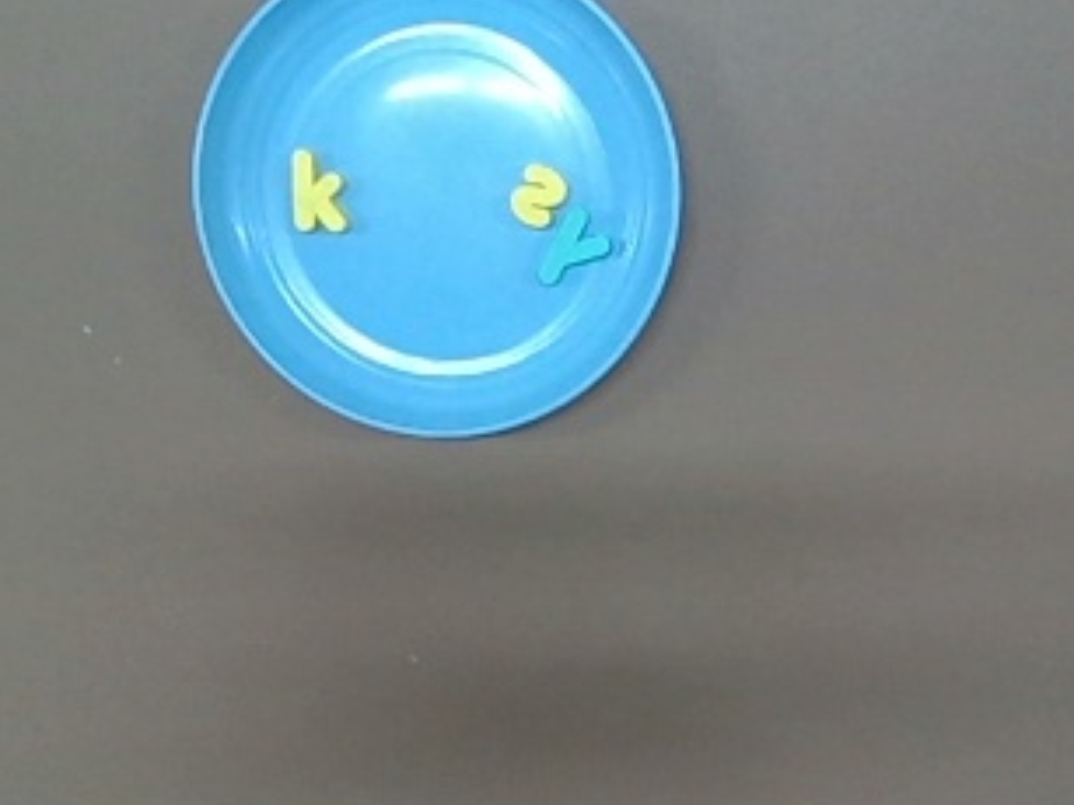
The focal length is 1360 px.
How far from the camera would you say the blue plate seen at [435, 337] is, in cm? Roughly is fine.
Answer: 58 cm
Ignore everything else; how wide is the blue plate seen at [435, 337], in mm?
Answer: 199 mm
